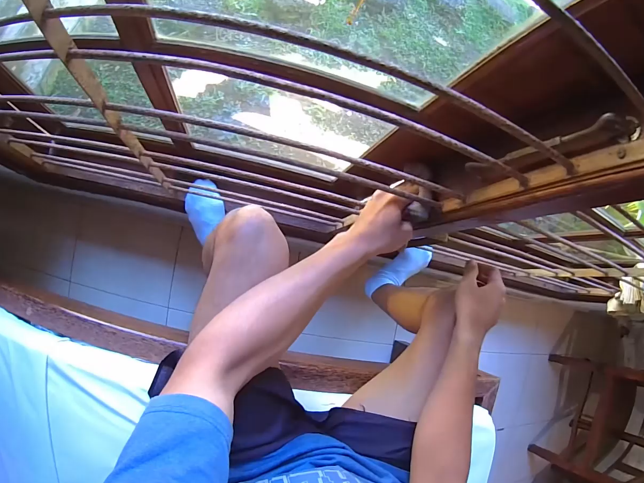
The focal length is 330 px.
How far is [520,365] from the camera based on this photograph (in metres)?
1.341

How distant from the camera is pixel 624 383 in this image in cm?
97.9

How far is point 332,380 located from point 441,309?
9.56 inches

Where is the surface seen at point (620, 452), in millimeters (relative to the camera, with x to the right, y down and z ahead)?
(1586, 1155, 928)

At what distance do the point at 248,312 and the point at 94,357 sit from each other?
0.376m

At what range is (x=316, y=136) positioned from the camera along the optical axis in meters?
1.830

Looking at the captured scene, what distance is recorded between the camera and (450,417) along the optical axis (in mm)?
364

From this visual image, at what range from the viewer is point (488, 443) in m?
0.534

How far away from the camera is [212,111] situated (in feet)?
5.836

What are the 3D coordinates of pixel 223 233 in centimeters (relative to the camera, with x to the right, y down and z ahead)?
(-12.6, -1.1, 40.8)

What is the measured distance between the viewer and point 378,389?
0.472 metres

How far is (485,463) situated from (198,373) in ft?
2.115

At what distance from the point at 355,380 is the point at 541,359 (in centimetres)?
140.1

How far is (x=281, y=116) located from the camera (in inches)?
72.95

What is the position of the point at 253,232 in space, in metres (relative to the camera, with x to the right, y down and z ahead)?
(-0.083, -0.011, 0.395)

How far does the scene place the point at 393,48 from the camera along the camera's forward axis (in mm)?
1989
